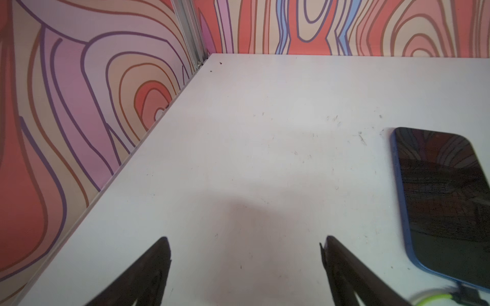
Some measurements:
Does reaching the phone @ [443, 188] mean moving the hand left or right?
Right.
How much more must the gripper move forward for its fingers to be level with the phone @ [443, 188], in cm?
7.1 cm.
